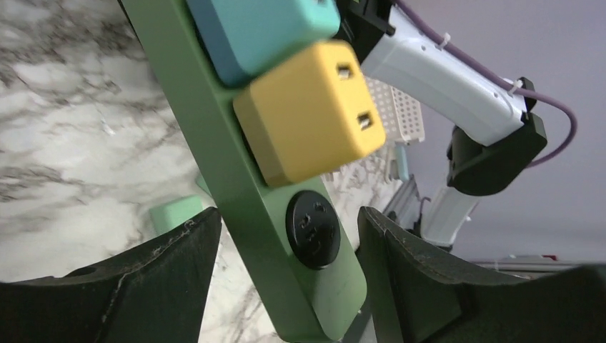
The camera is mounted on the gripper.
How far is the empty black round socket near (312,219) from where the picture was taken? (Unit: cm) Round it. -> 14cm.
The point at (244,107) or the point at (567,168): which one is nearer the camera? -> The point at (244,107).
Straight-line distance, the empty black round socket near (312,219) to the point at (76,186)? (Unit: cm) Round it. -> 21cm.
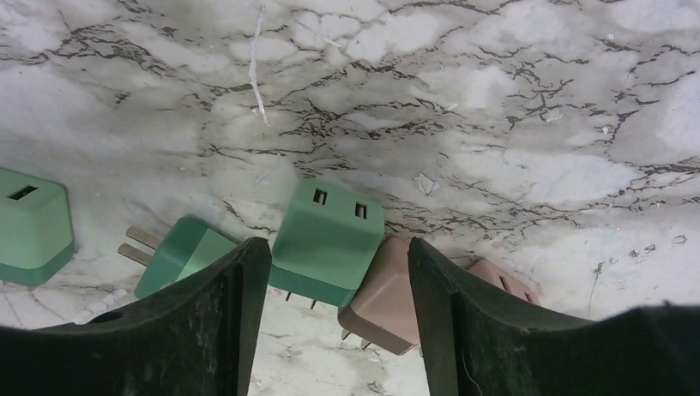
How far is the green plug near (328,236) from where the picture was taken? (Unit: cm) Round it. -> 15cm.
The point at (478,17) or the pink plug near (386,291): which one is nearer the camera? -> The point at (478,17).
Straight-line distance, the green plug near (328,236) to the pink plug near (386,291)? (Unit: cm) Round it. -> 4cm.
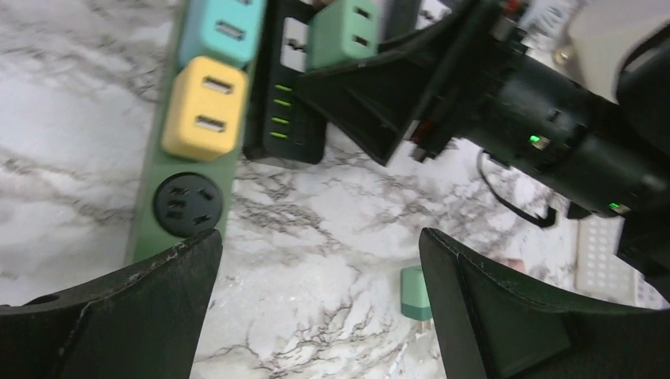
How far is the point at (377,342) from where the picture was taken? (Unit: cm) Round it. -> 31cm.
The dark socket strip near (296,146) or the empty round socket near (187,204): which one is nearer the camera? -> The empty round socket.
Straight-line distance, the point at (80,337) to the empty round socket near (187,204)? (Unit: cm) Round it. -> 13cm.
